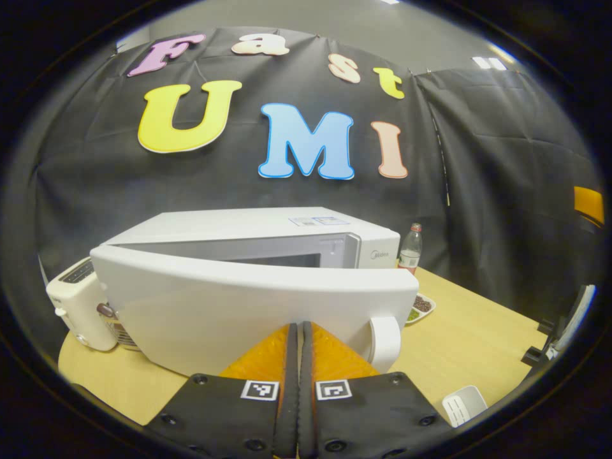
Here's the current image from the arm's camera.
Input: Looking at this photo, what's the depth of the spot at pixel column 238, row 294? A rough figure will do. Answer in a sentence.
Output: The spot at pixel column 238, row 294 appears at a camera distance of 0.13 m.
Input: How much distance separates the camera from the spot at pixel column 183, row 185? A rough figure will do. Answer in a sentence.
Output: The depth of the spot at pixel column 183, row 185 is 0.55 m.
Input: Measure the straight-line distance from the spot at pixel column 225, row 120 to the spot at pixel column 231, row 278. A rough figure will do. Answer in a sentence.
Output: A string stretched from the spot at pixel column 225, row 120 to the spot at pixel column 231, row 278 would measure 0.67 m.
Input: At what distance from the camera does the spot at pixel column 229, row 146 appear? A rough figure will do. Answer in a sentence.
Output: The camera is separated from the spot at pixel column 229, row 146 by 0.59 m.
